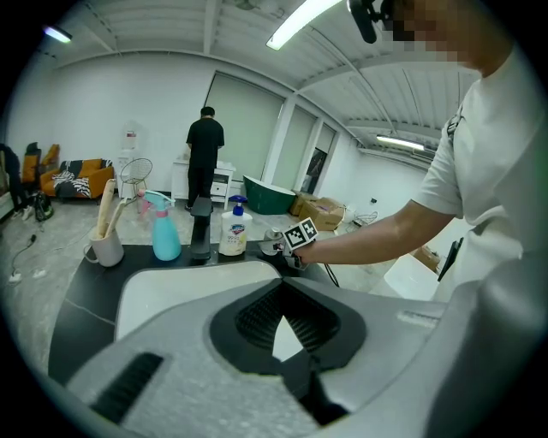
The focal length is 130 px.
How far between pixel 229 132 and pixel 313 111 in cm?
215.6

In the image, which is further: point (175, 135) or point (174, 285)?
point (175, 135)

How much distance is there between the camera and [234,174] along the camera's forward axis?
2744 mm

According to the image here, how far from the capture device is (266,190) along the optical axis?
2.403 meters

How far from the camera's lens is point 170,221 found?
0.948 ft

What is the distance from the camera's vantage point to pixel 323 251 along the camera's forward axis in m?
0.359

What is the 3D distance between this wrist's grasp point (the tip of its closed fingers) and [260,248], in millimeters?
353

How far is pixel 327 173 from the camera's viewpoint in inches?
147.81

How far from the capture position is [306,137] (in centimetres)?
305.1

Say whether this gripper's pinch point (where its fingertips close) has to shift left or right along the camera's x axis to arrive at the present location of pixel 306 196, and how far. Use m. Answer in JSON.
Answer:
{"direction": "right", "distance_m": 0.758}

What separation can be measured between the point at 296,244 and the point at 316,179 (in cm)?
402.9

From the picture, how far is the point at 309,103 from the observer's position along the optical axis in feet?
8.207

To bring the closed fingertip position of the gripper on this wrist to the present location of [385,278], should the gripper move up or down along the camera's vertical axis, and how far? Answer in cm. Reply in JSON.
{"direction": "down", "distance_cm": 45.5}

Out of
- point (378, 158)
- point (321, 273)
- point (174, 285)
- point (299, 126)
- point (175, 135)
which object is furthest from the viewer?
point (378, 158)

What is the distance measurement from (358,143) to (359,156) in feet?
1.688

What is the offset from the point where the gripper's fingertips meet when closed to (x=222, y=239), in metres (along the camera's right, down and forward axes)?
(-0.174, 0.013, 0.267)

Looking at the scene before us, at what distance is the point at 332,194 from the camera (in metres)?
4.271

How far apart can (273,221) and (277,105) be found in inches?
104.07

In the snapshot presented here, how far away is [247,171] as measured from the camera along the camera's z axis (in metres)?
2.858

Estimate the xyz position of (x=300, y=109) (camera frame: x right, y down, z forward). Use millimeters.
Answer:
(607, -2666, 2618)

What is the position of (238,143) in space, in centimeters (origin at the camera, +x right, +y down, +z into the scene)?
(-80.7, -158.6, 247.3)

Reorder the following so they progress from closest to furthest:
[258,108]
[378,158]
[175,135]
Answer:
[175,135] → [258,108] → [378,158]

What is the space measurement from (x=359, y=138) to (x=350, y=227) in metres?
2.951

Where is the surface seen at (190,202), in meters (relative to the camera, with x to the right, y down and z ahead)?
(-1.365, -0.242, 1.829)

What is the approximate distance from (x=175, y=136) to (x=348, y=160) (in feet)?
15.921

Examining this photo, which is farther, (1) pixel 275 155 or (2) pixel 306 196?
(2) pixel 306 196

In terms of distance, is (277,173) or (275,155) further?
(277,173)
